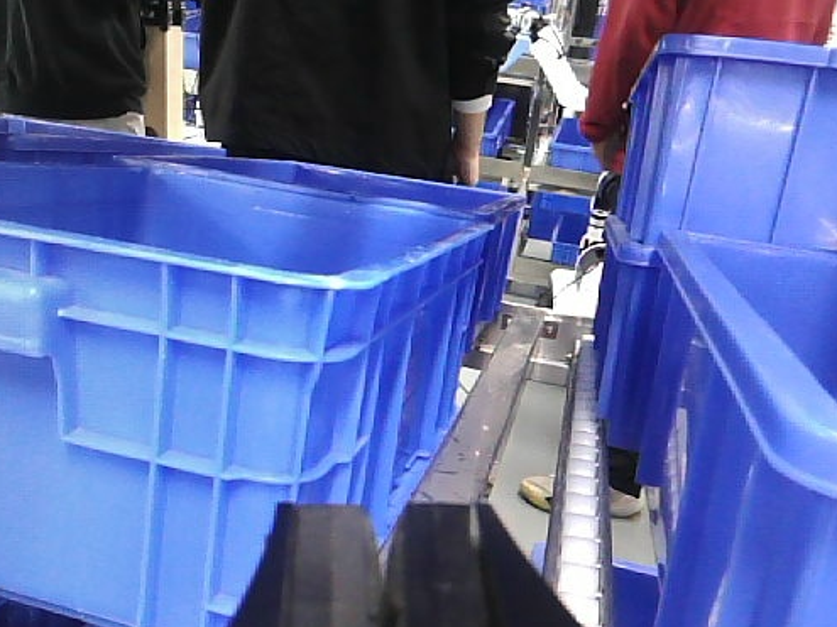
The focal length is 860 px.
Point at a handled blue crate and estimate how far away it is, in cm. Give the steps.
Position in the image: (758, 136)
Edge pixels: (771, 226), (783, 42)
Size in the image = √((783 - 771)² + (226 - 42)²) = 184 px
Physical size ≈ 12.7 cm
Depth = focal length · physical size / size in the image = 860 · 12.7 / 184 = 59.4 cm
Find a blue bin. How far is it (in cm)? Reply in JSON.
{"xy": [107, 360], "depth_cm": 30.1}
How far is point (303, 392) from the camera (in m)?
0.29
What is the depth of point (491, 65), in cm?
132.1
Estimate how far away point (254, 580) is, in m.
0.10
